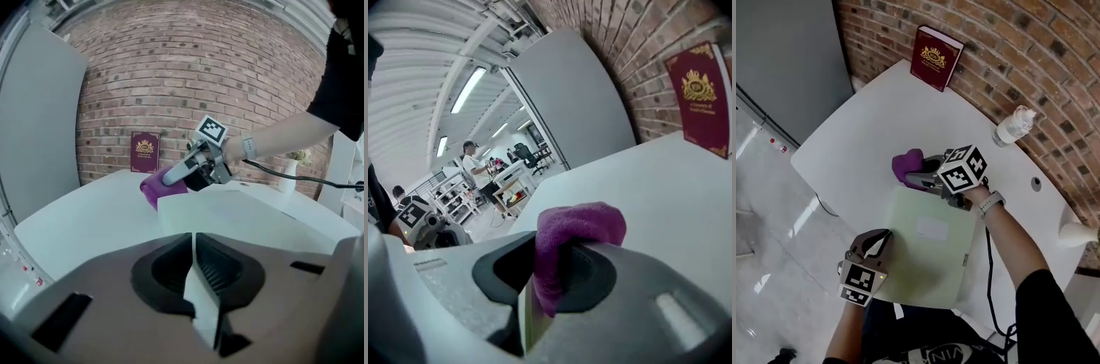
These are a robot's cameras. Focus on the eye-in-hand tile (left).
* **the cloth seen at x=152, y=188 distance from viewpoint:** 22.0 cm
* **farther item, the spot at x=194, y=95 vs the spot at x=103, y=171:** The spot at x=103, y=171
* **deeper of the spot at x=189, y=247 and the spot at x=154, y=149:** The spot at x=154, y=149
